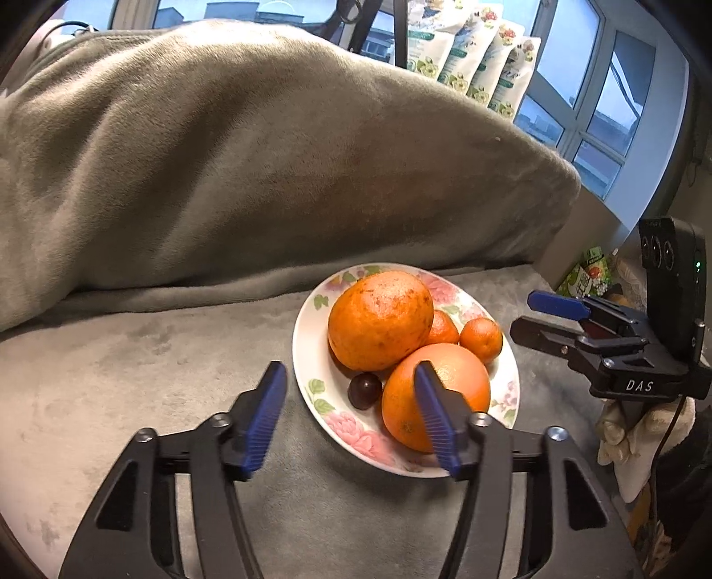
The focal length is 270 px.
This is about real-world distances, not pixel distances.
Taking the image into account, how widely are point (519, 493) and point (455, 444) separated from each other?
0.17 m

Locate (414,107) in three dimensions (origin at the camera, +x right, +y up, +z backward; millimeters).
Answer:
(46, 134, -157)

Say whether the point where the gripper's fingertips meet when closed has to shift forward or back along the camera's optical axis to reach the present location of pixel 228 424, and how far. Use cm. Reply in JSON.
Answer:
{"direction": "back", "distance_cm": 5.8}

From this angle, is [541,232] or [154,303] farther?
[541,232]

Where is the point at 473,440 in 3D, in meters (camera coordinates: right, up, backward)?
(0.037, -0.044, -0.069)

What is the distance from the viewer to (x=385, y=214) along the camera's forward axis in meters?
0.23

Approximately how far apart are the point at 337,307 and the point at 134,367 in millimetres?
153

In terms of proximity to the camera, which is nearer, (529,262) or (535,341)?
(535,341)

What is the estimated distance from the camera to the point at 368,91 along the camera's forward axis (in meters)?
0.14

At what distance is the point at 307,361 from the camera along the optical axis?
165 mm

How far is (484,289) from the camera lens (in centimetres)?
31.2

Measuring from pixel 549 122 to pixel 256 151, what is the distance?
75.09 inches

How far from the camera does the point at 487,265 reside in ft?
1.16

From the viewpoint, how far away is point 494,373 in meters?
0.20

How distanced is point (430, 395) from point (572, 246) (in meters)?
0.66

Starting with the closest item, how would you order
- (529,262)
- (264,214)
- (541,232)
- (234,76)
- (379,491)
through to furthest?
(234,76)
(379,491)
(264,214)
(541,232)
(529,262)

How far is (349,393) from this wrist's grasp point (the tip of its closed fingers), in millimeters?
46

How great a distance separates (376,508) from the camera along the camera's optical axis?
12.8 centimetres

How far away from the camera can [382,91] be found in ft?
0.46

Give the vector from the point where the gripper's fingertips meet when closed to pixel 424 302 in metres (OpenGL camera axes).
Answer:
(0.044, 0.031, -0.028)

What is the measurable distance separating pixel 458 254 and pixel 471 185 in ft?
0.32

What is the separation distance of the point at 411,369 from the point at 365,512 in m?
0.09

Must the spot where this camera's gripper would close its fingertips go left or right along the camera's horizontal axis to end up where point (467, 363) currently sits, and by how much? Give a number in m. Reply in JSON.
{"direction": "right", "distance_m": 0.065}

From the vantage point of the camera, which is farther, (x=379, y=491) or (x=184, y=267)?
(x=184, y=267)

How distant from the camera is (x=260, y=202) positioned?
0.17 metres

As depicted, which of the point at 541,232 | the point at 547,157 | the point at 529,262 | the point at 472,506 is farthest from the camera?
the point at 529,262

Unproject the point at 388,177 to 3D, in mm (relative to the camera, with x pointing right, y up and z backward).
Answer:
(29, 90, -193)
